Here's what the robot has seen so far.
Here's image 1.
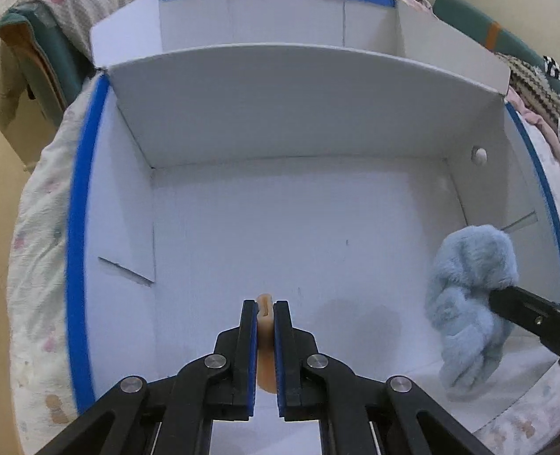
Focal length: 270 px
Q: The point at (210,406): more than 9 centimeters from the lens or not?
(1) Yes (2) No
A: 2
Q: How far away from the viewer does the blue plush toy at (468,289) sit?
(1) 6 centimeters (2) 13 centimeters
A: 2
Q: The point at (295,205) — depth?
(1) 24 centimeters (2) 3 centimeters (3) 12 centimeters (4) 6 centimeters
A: 1
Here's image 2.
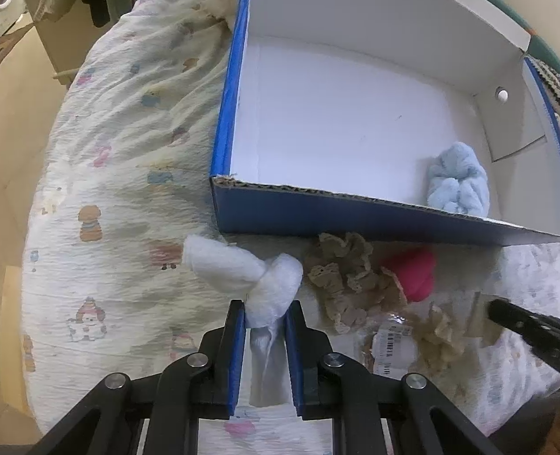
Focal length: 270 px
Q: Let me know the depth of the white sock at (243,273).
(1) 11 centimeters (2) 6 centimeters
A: 1
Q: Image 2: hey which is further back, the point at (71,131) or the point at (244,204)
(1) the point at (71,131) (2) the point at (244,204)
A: 1
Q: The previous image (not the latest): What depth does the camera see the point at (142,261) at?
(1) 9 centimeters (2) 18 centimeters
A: 2
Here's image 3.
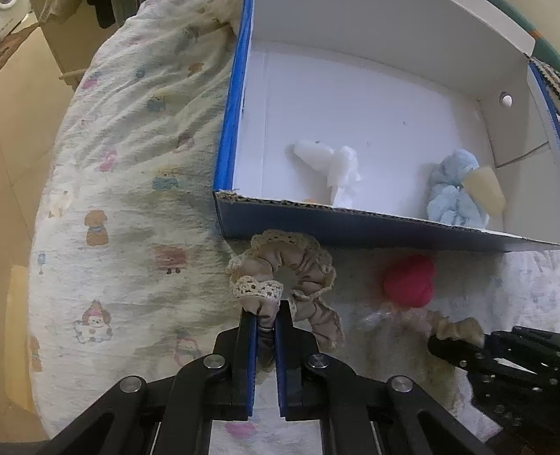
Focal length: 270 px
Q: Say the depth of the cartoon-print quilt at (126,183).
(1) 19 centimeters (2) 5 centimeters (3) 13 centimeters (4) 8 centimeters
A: 1
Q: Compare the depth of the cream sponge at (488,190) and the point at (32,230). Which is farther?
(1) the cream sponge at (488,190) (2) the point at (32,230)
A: 2
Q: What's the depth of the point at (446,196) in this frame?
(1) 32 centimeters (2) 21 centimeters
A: 2
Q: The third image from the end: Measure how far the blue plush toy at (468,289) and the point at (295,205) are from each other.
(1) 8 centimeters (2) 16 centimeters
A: 2
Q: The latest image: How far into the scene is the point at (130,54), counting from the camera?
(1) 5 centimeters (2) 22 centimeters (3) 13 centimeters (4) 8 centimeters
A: 2
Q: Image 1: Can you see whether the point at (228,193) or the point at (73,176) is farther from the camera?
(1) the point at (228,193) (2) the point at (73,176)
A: 1
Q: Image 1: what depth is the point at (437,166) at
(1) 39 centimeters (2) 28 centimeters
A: 2
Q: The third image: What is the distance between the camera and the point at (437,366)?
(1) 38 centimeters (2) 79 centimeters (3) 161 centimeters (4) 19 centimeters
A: 4
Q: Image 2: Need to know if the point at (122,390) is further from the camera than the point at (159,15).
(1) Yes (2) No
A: 2
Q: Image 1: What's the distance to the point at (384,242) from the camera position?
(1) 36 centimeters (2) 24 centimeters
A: 2
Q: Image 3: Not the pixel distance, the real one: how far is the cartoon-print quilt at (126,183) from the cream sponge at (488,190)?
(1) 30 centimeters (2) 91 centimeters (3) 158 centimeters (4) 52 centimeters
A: 1
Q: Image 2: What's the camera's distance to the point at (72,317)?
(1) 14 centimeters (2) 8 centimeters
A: 1
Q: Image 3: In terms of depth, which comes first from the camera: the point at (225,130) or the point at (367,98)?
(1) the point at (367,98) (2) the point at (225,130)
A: 2
